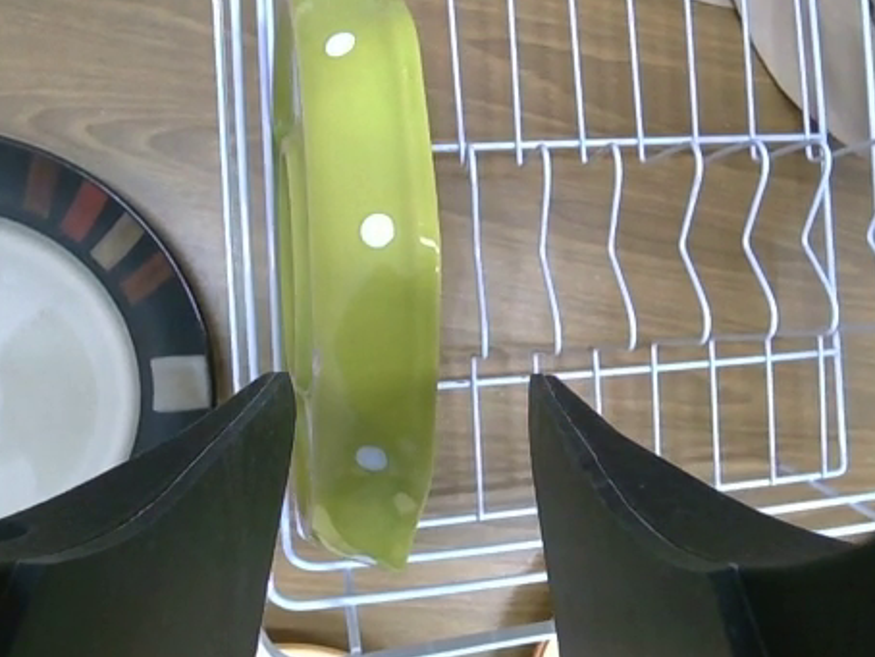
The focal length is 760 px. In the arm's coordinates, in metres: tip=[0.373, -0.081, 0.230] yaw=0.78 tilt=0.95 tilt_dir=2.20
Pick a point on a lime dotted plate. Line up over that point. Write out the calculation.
Lime dotted plate: at (359, 384)
Going straight down, the gripper lands at: (398, 387)
Gap right in the picture ≈ -0.008 m
Gap up in the picture ≈ 0.001 m
Picture right, in the arm's axes = (cos(yaw), sin(yaw)) = (cos(0.78), sin(0.78)) = (0.711, 0.703)
Picture up, in the arm's axes = (-sin(yaw), cos(yaw)) = (-0.703, 0.711)
Move = gap right · picture right + gap up · picture up = -0.008 · (0.711, 0.703) + 0.001 · (-0.703, 0.711) = (-0.006, -0.005) m
Goal = tip + move = (0.373, -0.081) + (-0.006, -0.005) = (0.367, -0.086) m
Distance to move = √((-0.006)² + (-0.005)²) = 0.008 m
Lined up before moving (within 0.02 m)? 0.008 < 0.02, so yes
